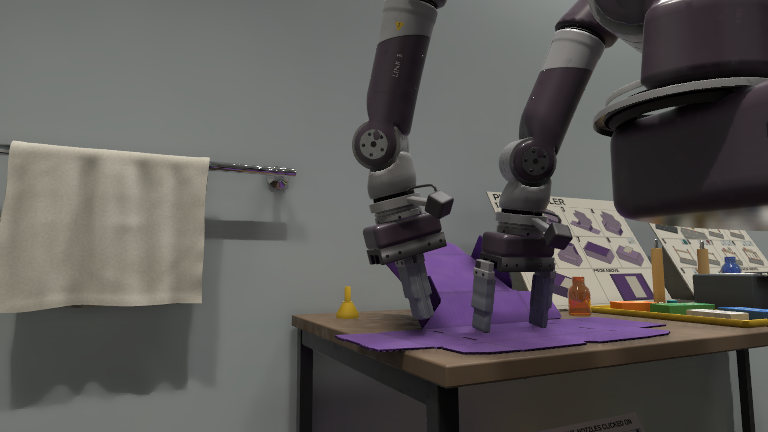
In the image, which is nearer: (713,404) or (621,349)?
(621,349)

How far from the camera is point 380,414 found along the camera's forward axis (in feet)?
3.386

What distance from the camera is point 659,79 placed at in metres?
0.327

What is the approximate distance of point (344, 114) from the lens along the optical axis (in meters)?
1.064

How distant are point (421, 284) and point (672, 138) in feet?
1.169

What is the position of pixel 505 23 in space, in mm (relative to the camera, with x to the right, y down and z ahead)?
(324, -514, 1294)

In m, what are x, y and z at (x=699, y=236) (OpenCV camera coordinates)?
(0.871, 0.057, 1.337)

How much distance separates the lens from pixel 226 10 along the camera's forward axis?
97.5 centimetres

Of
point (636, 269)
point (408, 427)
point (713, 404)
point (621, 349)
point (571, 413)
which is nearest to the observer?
point (621, 349)

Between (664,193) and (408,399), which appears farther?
(408,399)

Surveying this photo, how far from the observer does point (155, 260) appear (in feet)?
2.631

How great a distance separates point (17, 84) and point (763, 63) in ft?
3.281

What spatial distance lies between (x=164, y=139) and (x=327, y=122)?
1.070 ft

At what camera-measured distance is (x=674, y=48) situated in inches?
12.65

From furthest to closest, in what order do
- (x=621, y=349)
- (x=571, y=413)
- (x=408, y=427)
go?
(x=571, y=413) → (x=408, y=427) → (x=621, y=349)

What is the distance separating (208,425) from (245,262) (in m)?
0.303

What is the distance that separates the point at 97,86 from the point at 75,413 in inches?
22.07

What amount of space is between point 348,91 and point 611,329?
709 millimetres

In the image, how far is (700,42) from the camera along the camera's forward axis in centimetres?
31.4

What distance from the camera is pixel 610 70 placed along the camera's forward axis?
1.456 metres

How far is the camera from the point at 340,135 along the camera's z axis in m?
1.055

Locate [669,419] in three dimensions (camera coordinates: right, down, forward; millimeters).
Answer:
(836, 596, 1418)

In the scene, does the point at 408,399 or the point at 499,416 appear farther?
the point at 499,416
